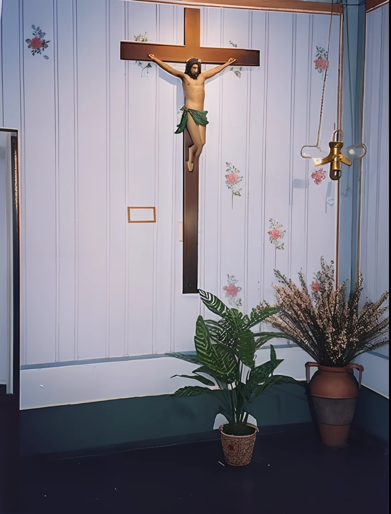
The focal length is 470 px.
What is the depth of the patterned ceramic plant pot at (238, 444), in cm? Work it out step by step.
Edges: (246, 423), (246, 464)
Physical span ≈ 20.1 cm
Apparent span = 464 − 423 = 41 px
Distance = focal length × physical span / apparent span = 470 × 20.1 / 41 = 230.4 cm
